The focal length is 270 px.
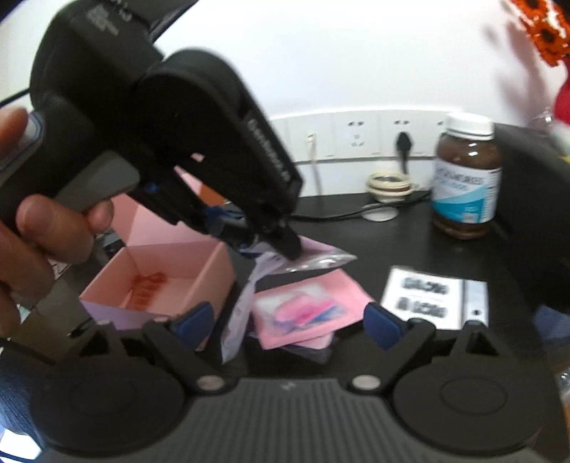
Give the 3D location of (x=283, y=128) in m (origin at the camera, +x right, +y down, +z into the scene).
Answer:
(-0.008, -0.215, 0.457)

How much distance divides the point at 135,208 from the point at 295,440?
0.407m

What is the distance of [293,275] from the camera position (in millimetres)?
320

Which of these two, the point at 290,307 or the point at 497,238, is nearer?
the point at 290,307

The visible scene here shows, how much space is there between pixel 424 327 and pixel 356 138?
1.395ft

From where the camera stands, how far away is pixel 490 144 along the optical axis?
0.238 meters

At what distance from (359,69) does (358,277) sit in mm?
354

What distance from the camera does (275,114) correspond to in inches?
17.69

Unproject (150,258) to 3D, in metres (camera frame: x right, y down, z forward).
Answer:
(-0.196, 0.019, 0.341)

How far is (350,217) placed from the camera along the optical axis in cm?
41.4

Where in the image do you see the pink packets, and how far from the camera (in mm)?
(303,313), 249 mm

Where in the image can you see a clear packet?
(321,260)

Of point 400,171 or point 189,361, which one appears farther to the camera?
point 400,171

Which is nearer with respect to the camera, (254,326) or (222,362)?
(222,362)

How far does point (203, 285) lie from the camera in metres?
0.254

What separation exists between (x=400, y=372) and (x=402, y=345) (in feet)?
0.044

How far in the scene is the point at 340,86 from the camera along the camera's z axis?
39.8 centimetres

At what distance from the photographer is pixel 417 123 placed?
39.3cm

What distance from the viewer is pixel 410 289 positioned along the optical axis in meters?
0.260
